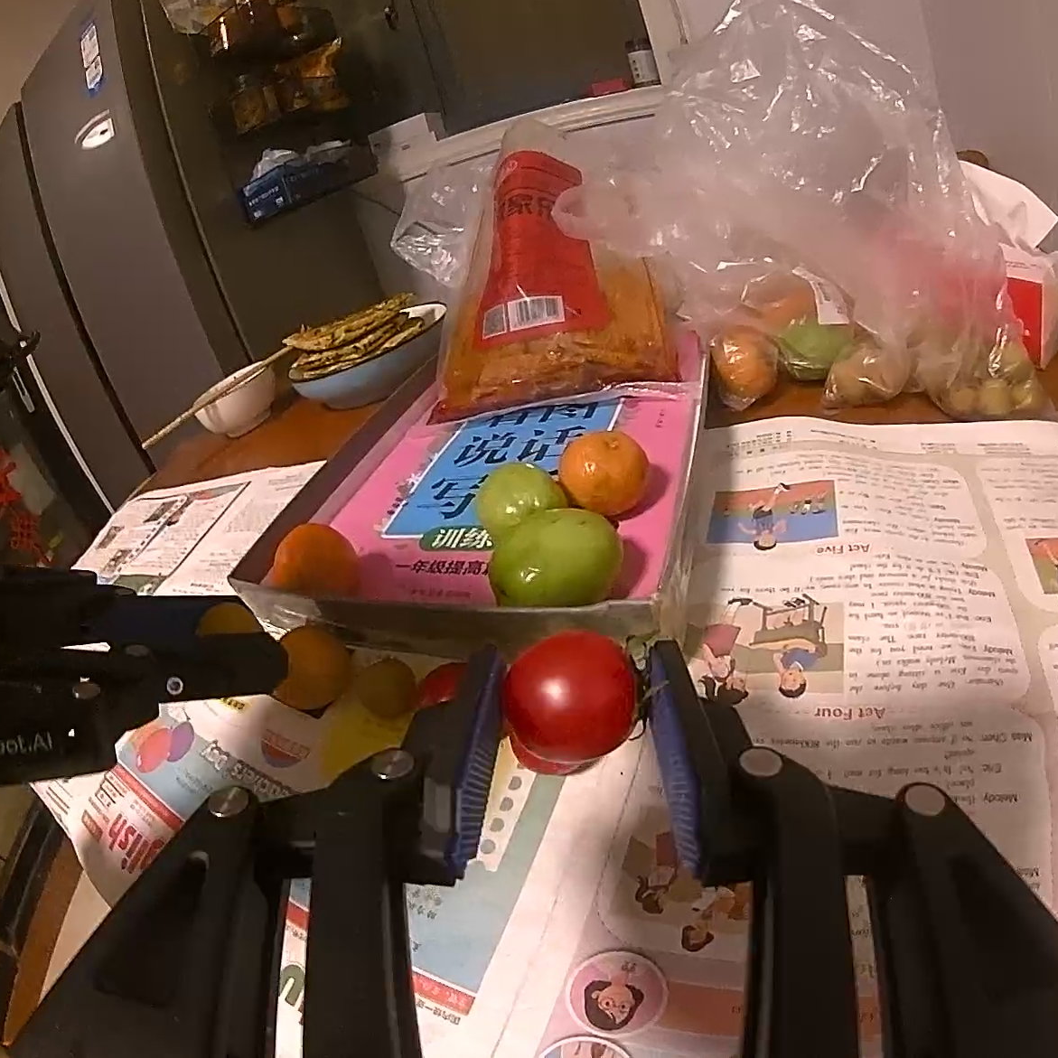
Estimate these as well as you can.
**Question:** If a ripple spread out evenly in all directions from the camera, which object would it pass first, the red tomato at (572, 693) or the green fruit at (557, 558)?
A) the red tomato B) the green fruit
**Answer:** A

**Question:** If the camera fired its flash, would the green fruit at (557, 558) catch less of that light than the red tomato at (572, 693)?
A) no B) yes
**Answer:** B

